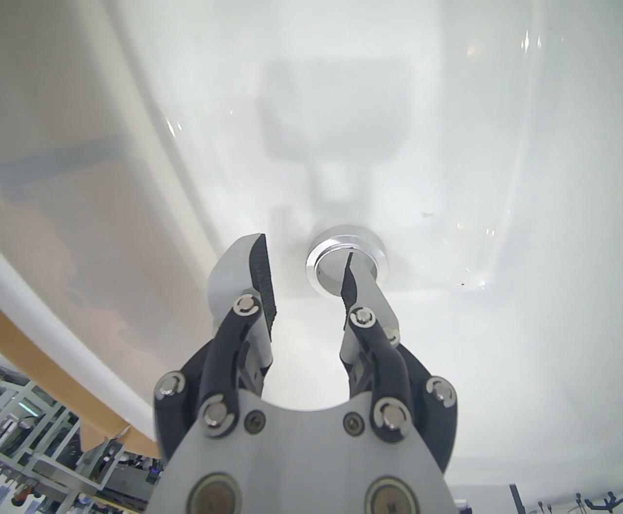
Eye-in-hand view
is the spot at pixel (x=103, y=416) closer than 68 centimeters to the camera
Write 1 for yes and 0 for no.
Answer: 1
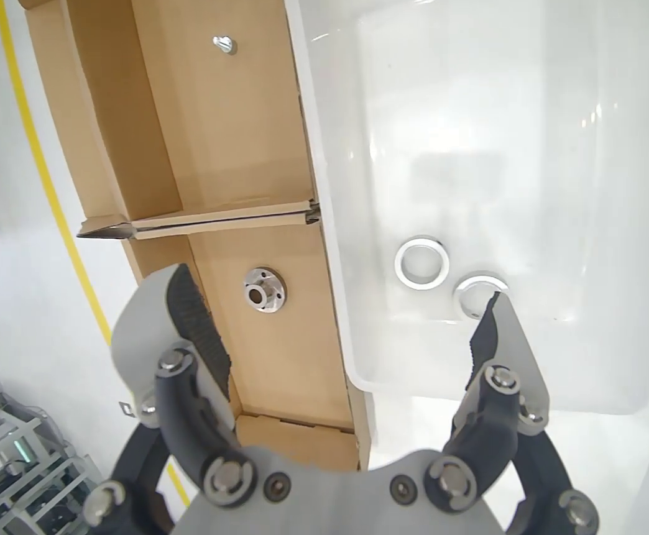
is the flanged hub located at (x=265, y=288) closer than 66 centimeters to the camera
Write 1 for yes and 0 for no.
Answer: 1
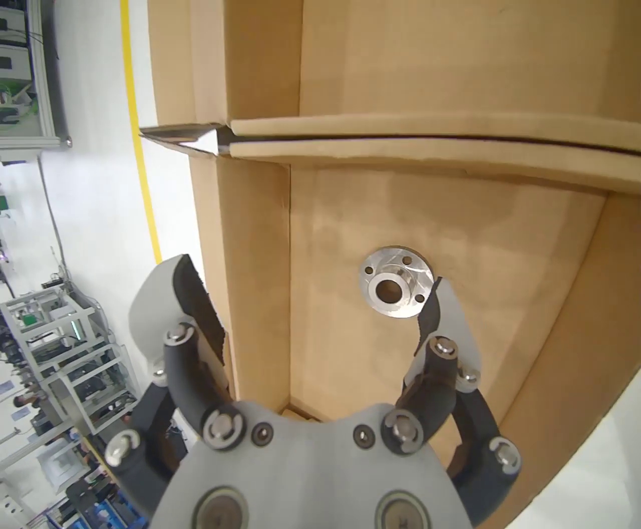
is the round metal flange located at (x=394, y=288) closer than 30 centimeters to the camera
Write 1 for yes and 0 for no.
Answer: 1
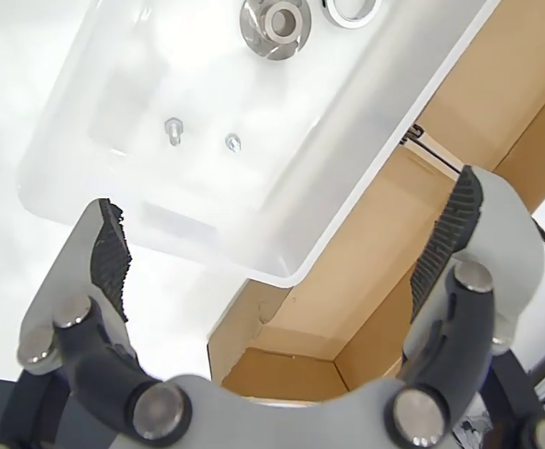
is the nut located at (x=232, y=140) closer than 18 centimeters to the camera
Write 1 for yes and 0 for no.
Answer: 0
